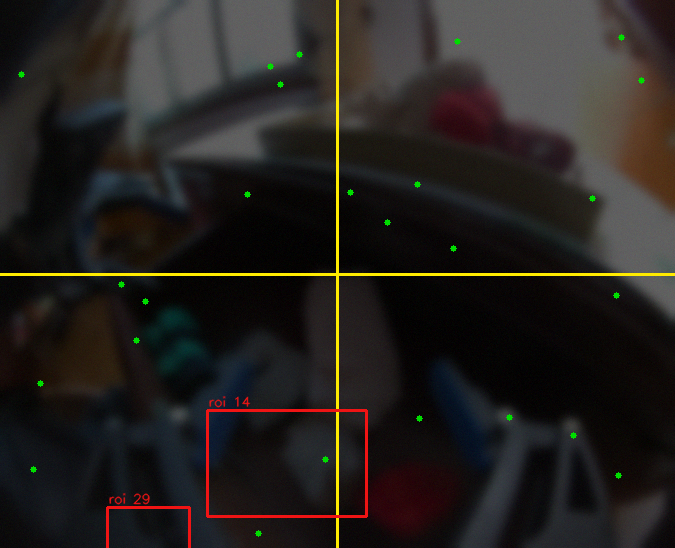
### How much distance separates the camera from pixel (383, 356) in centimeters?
20

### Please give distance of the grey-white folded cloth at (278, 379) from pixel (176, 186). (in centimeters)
52

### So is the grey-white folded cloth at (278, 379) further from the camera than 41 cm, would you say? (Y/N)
N.

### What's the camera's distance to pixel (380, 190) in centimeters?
14

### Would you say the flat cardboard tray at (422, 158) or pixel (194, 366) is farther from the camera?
pixel (194, 366)

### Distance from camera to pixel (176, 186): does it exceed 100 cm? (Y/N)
N.

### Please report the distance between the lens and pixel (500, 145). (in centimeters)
18

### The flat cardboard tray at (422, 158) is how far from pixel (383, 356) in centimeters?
15

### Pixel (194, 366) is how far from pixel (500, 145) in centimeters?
34

